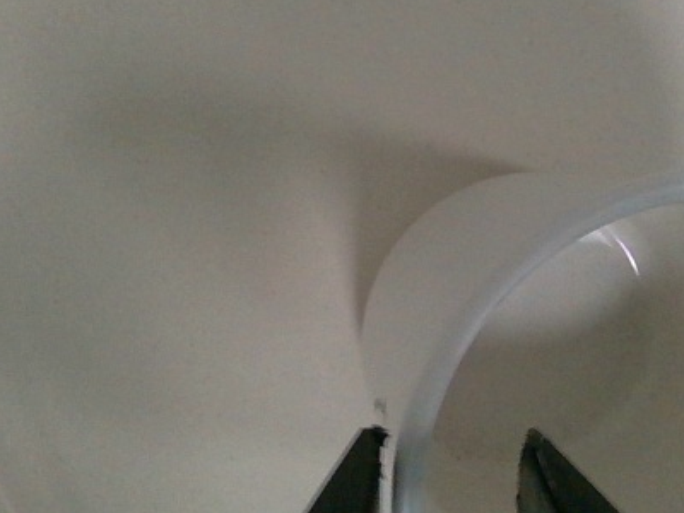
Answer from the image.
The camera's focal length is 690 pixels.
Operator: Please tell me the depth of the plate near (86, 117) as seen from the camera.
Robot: Maybe 169 millimeters.
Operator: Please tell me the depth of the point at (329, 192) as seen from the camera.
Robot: Maybe 172 millimeters.
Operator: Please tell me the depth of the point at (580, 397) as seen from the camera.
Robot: Maybe 180 millimeters.
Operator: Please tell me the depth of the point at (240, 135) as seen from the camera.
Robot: Maybe 170 millimeters.
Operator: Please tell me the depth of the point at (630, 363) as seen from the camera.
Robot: Maybe 180 millimeters.
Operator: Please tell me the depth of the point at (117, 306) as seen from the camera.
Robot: Maybe 173 millimeters.
